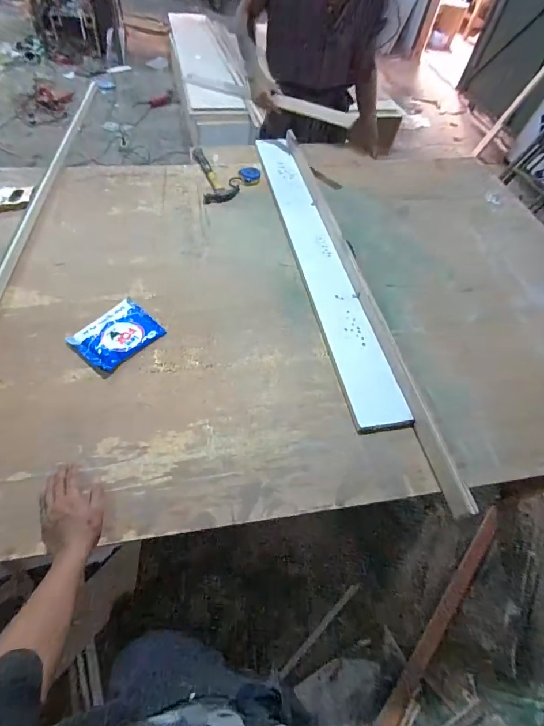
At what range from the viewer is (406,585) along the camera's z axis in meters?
1.307

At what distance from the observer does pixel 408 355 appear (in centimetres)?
91.4

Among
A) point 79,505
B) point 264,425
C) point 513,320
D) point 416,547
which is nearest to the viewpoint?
point 79,505

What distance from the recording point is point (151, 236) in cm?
106.0

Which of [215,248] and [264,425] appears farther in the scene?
[215,248]

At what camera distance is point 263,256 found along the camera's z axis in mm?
1076

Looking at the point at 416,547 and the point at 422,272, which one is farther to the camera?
the point at 416,547

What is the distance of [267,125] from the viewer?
5.090 feet

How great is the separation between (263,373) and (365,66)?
1391 mm

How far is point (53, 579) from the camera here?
1.618 ft

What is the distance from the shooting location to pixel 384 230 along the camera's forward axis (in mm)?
1137

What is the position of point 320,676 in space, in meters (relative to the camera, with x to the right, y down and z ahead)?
(0.144, 0.960, 1.192)

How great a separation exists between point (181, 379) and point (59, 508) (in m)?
0.333

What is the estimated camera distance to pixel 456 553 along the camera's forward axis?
1.387 meters

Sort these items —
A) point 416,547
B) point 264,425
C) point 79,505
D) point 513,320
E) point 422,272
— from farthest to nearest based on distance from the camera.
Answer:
1. point 416,547
2. point 422,272
3. point 513,320
4. point 264,425
5. point 79,505

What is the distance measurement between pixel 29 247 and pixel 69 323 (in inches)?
11.90

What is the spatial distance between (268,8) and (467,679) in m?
2.317

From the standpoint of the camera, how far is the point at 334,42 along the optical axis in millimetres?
1290

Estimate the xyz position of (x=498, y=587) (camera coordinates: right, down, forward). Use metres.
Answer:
(0.784, 0.778, 1.376)

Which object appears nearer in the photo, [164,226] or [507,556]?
[164,226]

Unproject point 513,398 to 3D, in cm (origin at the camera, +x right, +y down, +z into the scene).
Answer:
(51.7, 7.2, 82.8)

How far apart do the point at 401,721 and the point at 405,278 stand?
1.266m

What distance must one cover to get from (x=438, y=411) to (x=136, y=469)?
652mm
